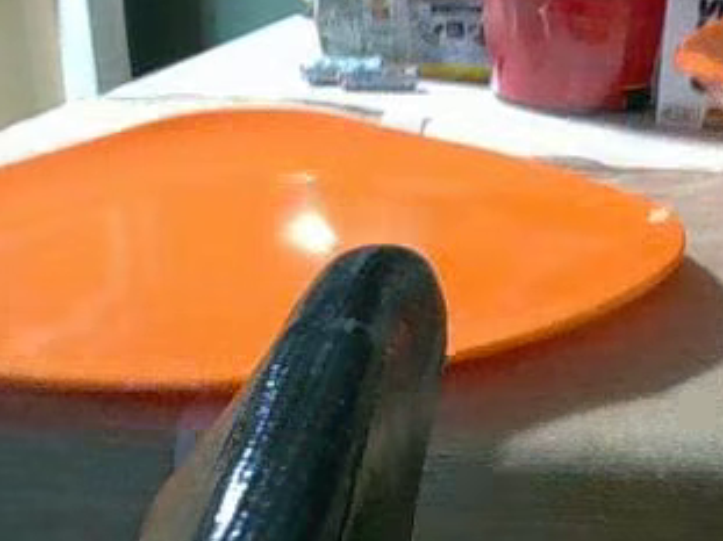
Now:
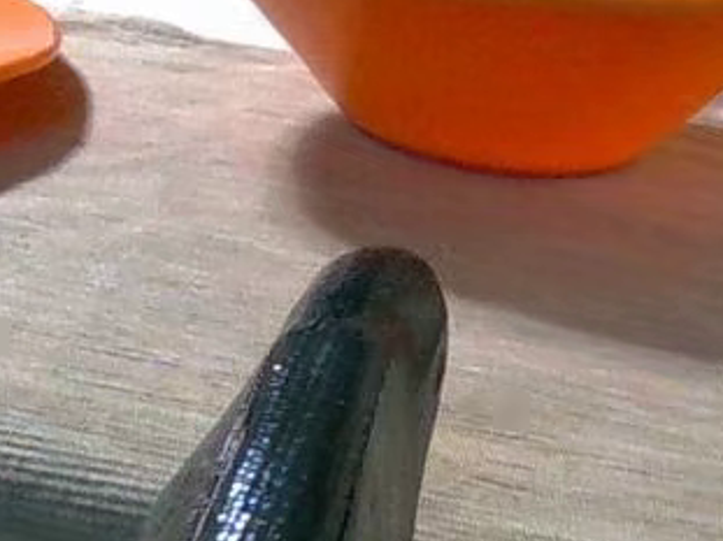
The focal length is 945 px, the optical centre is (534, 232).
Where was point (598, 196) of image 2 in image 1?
out of view
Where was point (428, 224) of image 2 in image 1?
out of view
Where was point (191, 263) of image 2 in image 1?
out of view
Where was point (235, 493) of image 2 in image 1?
on the gripper
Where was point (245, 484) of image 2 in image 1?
on the gripper
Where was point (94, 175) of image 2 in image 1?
out of view
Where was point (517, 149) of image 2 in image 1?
out of view
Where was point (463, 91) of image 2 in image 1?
out of view
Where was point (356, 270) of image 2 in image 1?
on the gripper
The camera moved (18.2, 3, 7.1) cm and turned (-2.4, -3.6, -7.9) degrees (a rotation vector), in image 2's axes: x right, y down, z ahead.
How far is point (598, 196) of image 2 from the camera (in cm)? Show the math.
Same point in image 1: out of view, so can't triangulate
Depth by eye ≈ 23.8 cm
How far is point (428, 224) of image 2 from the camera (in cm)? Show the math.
Same point in image 1: out of view, so can't triangulate
Depth by eye ≈ 20.6 cm
